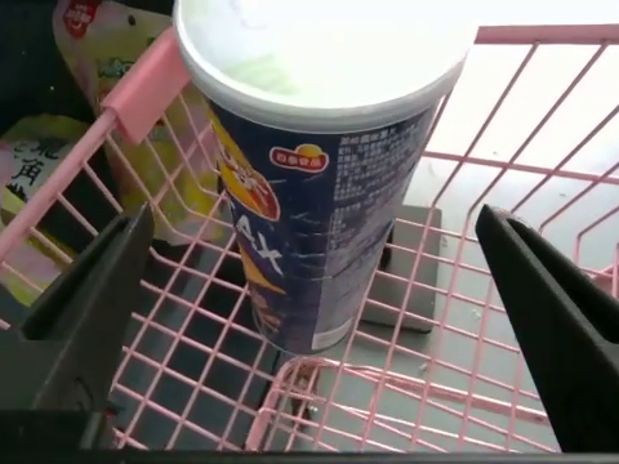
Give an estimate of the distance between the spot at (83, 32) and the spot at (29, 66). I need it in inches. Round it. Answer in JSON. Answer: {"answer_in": 8}
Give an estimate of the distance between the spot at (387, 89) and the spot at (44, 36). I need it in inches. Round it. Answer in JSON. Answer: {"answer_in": 18}
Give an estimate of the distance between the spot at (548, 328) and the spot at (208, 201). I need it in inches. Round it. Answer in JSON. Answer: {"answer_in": 12}
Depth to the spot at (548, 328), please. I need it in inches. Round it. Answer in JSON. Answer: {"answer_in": 4}
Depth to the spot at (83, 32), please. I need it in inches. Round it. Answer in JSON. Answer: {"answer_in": 12}
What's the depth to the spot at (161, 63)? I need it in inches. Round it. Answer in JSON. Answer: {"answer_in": 9}
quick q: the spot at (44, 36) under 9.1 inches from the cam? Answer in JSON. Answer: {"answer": false}
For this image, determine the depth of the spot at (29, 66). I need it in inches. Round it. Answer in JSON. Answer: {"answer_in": 18}
